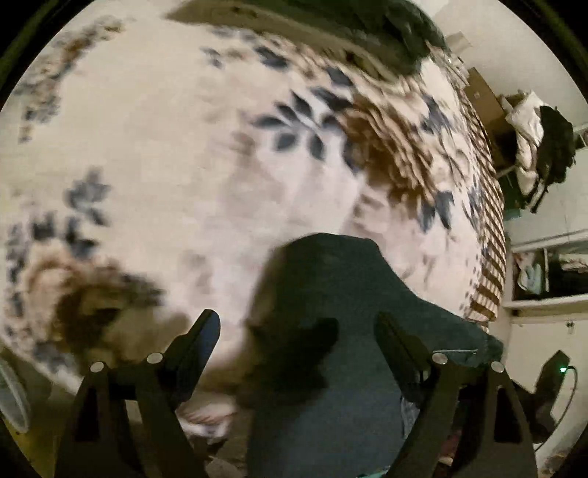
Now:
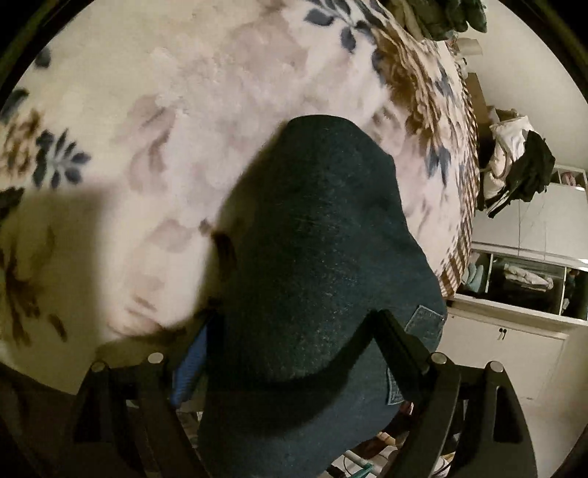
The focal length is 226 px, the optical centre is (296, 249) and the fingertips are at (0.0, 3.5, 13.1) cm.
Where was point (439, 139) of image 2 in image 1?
[433, 187]
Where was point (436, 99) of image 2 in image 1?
[423, 145]
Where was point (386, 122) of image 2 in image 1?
[366, 209]
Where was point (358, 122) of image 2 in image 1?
[339, 224]
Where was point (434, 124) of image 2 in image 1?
[424, 175]
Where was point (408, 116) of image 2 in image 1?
[389, 189]
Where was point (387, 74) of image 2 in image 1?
[359, 159]
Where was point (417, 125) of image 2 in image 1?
[401, 192]
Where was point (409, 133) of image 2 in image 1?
[393, 205]
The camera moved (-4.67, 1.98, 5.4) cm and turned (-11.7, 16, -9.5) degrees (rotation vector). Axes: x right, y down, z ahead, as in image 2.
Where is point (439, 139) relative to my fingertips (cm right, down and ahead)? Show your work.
Same point in image 1: (433, 187)
Lens distortion: too large to triangulate
Depth by eye ≈ 18.5 cm
Right of the camera ≈ 15.4 cm
Down from the camera ≈ -11.8 cm
From the fingertips = (right, down, depth) − fingertips = (15.4, -11.8, 18.5) − (0.0, 3.5, 13.1) = (15.4, -15.3, 5.4) cm
Between the fingers? no
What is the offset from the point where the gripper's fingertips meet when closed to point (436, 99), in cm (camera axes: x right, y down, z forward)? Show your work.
Same point in image 1: (423, 145)
Lens distortion: too large to triangulate
Depth by eye ≈ 17.4 cm
Right of the camera ≈ 15.7 cm
Down from the camera ≈ -17.0 cm
From the fingertips = (right, down, depth) − fingertips = (15.7, -17.0, 17.4) − (0.0, 3.5, 13.1) = (15.7, -20.5, 4.3) cm
Between the fingers? no
